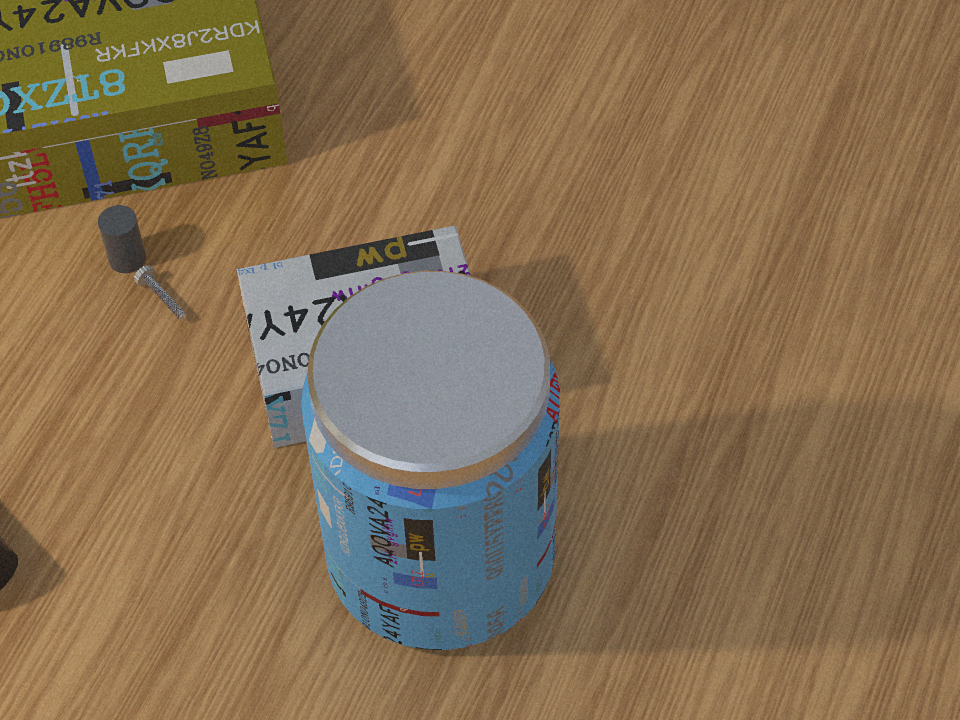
(1) Tell me how far into the scene the cap at pixel (122, 239) sits, measured from the camera.
A) 0.213 m
B) 0.852 m
C) 0.426 m
D) 1.704 m
Solution: B
(2) Tell me how far into the scene the bolt at pixel (149, 279) sits, measured from the camera.
A) 1.417 m
B) 0.862 m
Solution: B
(3) Tell me how far into the scene the jar at pixel (434, 457) sits, measured from the camera.
A) 1.428 m
B) 0.143 m
C) 0.662 m
D) 0.307 m
Solution: C
(4) Tell me how far into the scene the spot at (487, 400) sits, measured from the camera.
A) 0.675 m
B) 0.308 m
Solution: A
(5) Tell me how far into the scene the spot at (132, 210) sits, measured from the camera.
A) 0.857 m
B) 1.814 m
Solution: A
(6) Tell me how far into the scene the spot at (173, 408) sits, measured from the camera.
A) 0.393 m
B) 0.832 m
C) 1.763 m
D) 0.185 m
Solution: B
(7) Which one is farther, camera-wise: the spot at (169, 46) or the spot at (400, 323)?
A) the spot at (400, 323)
B) the spot at (169, 46)
Solution: B
